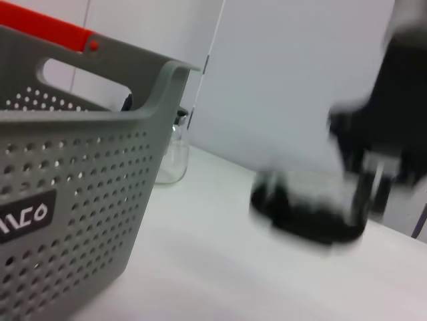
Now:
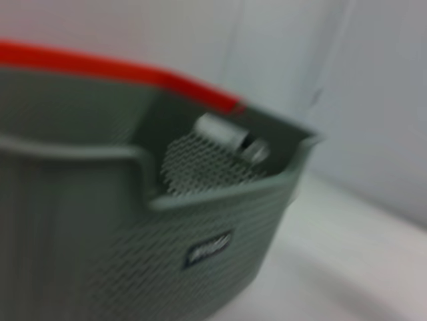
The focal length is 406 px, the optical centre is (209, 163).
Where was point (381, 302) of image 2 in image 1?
[285, 273]
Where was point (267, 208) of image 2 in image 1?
[124, 162]
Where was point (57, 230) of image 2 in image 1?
out of view
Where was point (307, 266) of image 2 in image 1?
[199, 242]
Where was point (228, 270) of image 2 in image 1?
[67, 255]
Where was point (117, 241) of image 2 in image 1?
out of view
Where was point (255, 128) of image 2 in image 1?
[115, 67]
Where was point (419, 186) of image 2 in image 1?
[314, 149]
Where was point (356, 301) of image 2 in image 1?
[256, 275]
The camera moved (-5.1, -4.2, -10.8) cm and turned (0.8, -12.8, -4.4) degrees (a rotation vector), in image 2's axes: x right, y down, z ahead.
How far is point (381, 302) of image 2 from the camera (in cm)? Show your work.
In image 1: (285, 273)
Lens distortion: small
Without the rotation = (285, 273) rotated by (-0.8, 12.8, 4.4) degrees = (375, 296)
Shift in x = 375 − 381 = -6 px, too small to triangulate
Depth ≈ 52.5 cm
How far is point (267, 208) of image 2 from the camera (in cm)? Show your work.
In image 1: (124, 162)
Lens distortion: small
Without the rotation = (124, 162) rotated by (-0.8, 12.8, 4.4) degrees = (216, 165)
Shift in x = 216 − 267 = -51 px
Pixels from centre = 216 − 209 = 7 px
Depth = (focal length × move right − pixels from centre × move ahead) / shift = (406 × (-5.1) − 7 × (-10.8)) / (-51) = (-2070.6 − (-75.6)) / (-51) = -1995 / (-51) = 39.1 cm
